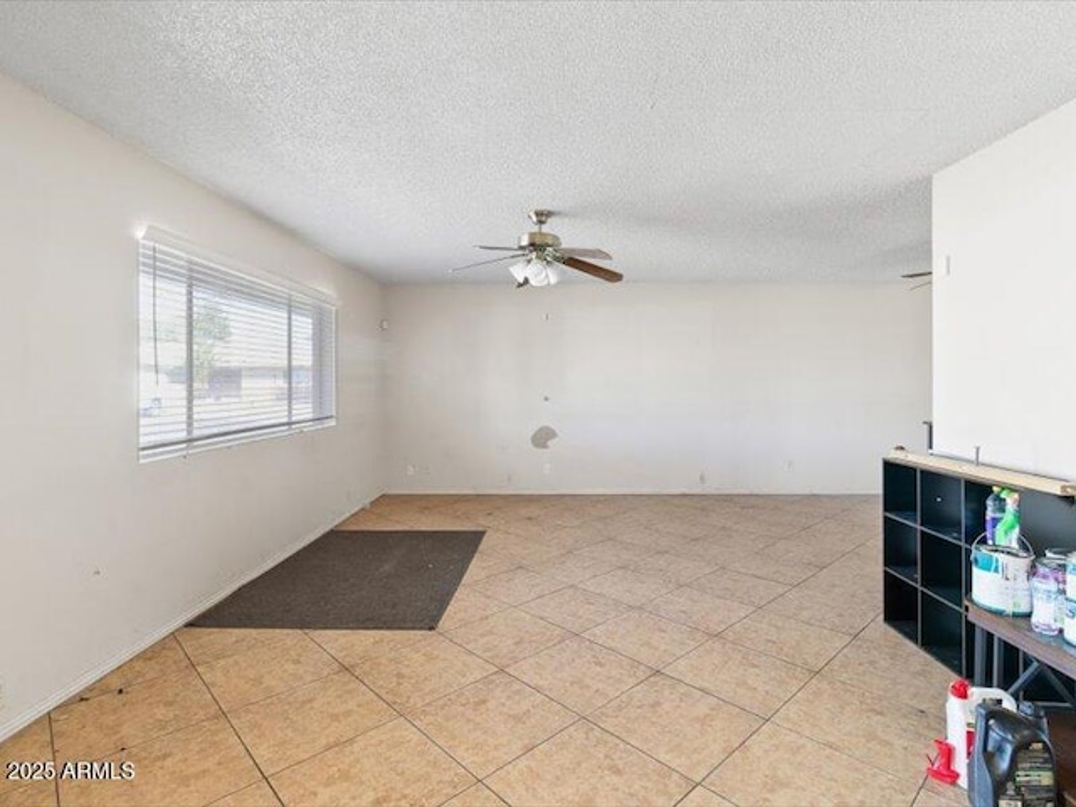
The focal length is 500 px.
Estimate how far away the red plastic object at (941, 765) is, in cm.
176.3
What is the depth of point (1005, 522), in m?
2.027
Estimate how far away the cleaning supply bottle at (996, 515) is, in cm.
214.8
